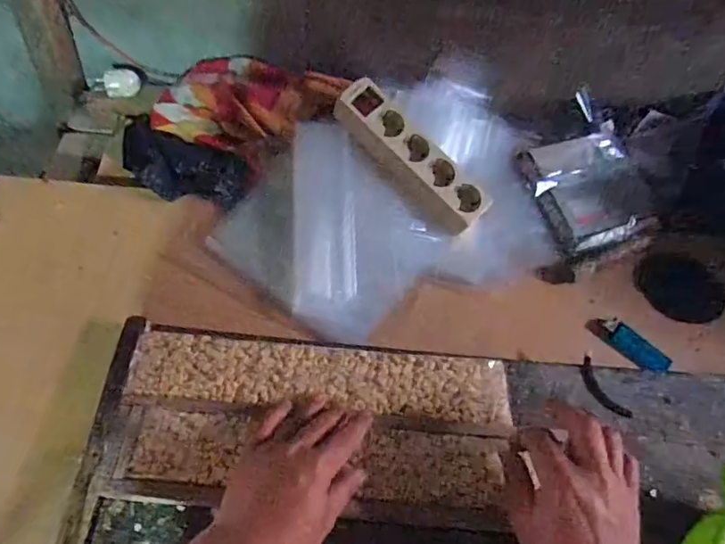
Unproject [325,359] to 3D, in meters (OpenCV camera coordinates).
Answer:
(-0.037, 0.088, 0.510)

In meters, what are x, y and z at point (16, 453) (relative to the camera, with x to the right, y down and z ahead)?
(-0.334, 0.175, 0.471)

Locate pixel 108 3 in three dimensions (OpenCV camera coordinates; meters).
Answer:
(-0.329, -0.348, 0.640)

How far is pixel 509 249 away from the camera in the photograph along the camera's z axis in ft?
2.16

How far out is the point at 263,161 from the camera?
64.6 centimetres

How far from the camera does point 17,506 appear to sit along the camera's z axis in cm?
46.2

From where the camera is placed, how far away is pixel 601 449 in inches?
15.78

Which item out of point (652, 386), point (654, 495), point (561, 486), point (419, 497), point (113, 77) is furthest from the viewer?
point (113, 77)

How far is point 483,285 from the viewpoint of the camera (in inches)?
24.83

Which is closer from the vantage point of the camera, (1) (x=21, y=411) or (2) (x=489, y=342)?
(1) (x=21, y=411)

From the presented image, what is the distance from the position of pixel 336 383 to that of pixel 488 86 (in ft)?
1.53

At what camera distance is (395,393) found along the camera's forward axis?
50.2cm

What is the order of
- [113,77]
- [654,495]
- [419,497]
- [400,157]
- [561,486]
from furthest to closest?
[113,77], [400,157], [654,495], [419,497], [561,486]

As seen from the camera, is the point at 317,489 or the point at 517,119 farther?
the point at 517,119

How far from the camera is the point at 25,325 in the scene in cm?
52.8

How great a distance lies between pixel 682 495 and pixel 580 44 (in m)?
0.54

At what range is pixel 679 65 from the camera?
2.223ft

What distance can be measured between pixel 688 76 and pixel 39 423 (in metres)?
0.86

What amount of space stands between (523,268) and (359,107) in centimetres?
28.7

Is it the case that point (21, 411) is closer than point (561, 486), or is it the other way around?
point (561, 486)

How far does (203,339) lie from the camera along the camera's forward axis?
19.94 inches

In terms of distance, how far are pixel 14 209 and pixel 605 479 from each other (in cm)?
67.4

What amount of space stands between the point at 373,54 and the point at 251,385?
44.8 cm
